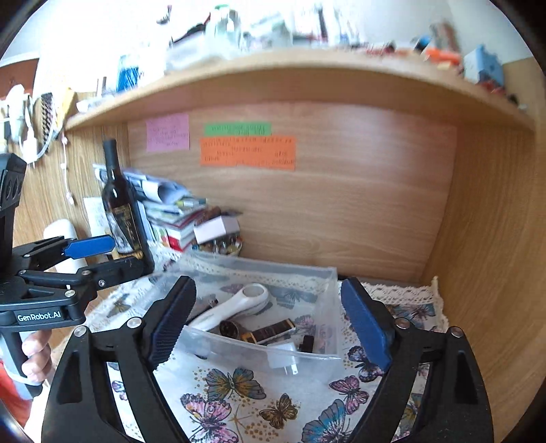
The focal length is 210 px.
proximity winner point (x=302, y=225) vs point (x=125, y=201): point (x=125, y=201)
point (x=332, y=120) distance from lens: 32.2 centimeters
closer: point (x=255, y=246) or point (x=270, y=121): point (x=270, y=121)
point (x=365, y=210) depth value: 36.9 centimeters
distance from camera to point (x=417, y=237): 34.7 centimeters
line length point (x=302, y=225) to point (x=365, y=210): 13.0 centimeters
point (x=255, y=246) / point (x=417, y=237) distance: 35.4 centimeters
